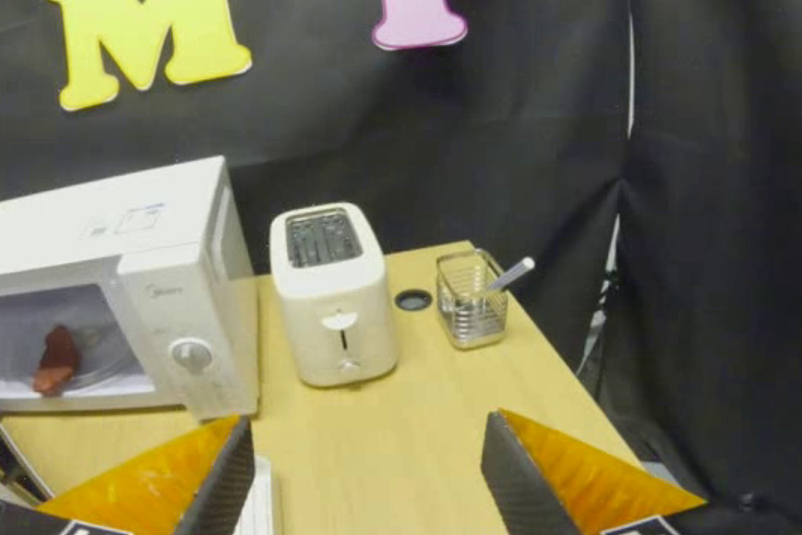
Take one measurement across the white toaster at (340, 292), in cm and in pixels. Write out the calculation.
True span: about 11.7 cm
Endpoints: (279, 305), (386, 283)
Span in pixels = sqrt((386 - 279)^2 + (305 - 283)^2) = 109 px
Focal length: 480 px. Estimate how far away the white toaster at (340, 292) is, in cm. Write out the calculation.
Distance = focal length * true span / span in pixels = 480 * 11.7 / 109 = 51.5 cm
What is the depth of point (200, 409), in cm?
49.8
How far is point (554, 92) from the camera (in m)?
0.817
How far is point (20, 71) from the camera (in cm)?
68.6
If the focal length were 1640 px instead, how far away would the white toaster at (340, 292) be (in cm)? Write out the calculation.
Distance = focal length * true span / span in pixels = 1640 * 11.7 / 109 = 176.0 cm
